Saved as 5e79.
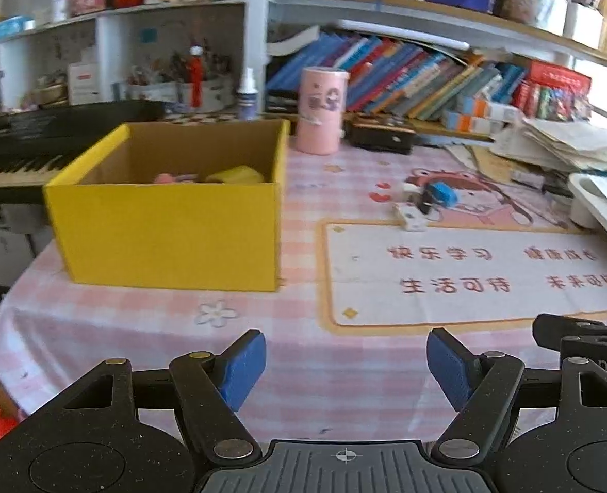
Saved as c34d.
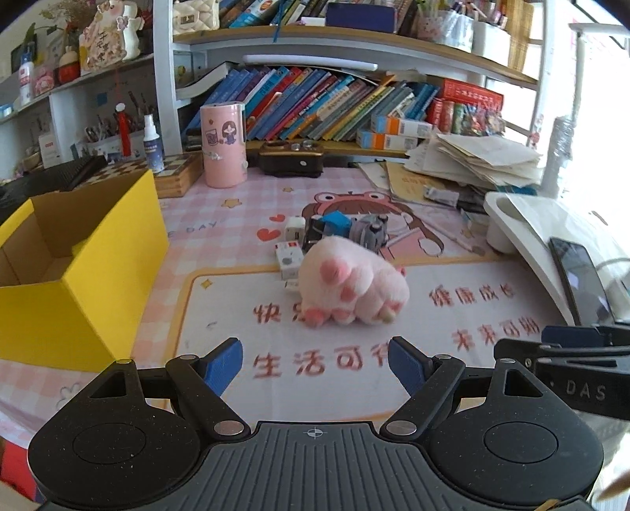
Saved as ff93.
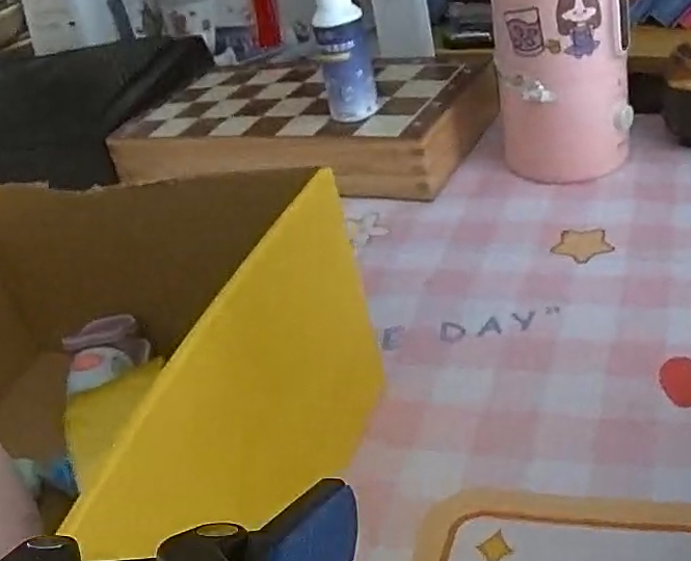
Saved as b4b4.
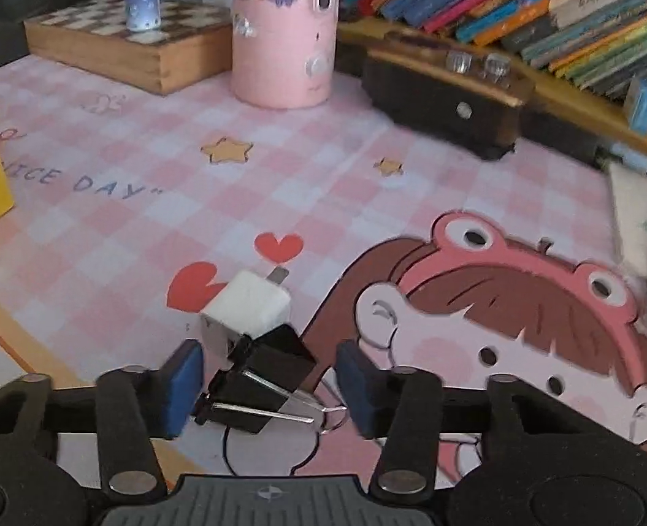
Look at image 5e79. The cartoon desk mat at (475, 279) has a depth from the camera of 41 centimetres.
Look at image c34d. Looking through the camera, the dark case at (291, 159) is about 55 centimetres away.
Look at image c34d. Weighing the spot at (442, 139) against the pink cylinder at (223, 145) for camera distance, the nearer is the pink cylinder at (223, 145).
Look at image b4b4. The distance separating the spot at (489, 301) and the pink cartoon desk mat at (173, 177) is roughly 20 centimetres.
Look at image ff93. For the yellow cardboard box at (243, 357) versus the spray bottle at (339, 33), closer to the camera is the yellow cardboard box.
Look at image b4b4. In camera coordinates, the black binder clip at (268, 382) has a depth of 14 centimetres.
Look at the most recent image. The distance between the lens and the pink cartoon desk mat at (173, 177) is 27 centimetres.
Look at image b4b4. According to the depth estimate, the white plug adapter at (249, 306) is 17 centimetres from the camera.
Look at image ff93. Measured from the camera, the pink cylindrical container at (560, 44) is 43 centimetres away.
